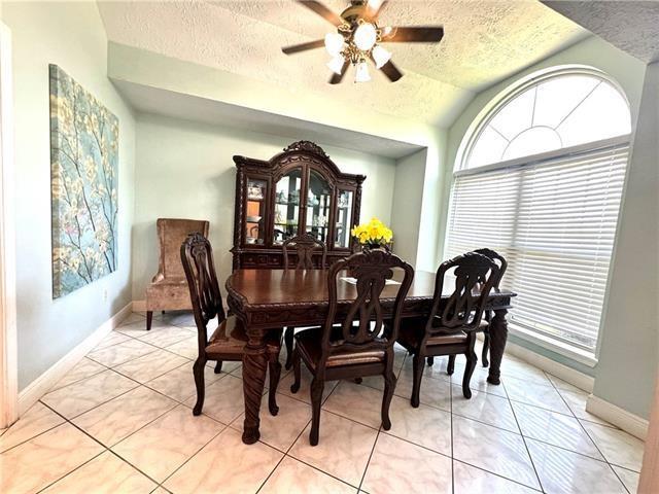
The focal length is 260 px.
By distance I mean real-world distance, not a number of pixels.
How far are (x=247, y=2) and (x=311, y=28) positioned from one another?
537 mm

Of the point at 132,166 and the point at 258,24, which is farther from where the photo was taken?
the point at 132,166

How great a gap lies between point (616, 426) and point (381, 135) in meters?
3.19

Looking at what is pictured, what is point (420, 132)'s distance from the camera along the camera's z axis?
11.1 ft

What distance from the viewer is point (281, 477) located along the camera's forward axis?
119 cm

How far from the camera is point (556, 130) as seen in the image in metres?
2.46

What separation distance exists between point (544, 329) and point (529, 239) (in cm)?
85

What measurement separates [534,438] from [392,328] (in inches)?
41.9

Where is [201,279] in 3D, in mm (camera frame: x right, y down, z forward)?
(-788, 199, 1610)

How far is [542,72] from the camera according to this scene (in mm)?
2494

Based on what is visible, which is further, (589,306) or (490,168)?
(490,168)

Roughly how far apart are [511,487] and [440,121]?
3.55m

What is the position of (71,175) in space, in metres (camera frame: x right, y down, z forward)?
(-1.76, -0.49, 1.79)

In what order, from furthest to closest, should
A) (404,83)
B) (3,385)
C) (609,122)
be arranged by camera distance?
(404,83) → (609,122) → (3,385)

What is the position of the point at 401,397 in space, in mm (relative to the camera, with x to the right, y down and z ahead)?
(502, 1058, 1838)

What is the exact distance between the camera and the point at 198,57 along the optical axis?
2410 mm

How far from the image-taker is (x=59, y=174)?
166cm

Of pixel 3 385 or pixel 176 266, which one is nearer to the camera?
pixel 3 385

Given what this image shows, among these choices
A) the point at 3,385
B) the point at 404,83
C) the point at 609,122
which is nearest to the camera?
the point at 3,385

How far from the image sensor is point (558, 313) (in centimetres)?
231

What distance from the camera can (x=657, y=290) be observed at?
61.4 inches

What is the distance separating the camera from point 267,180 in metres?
3.18

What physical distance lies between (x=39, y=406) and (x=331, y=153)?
3627 millimetres
